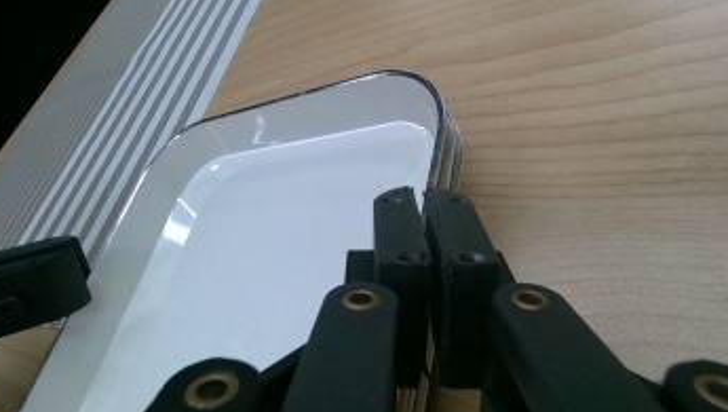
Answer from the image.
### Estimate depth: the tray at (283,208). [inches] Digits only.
7.4

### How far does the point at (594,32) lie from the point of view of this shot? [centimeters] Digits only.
15.7

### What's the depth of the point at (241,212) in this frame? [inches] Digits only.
7.9

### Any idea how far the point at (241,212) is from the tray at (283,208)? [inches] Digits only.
0.9

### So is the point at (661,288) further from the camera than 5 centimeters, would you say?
yes

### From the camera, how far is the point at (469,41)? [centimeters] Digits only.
18.8

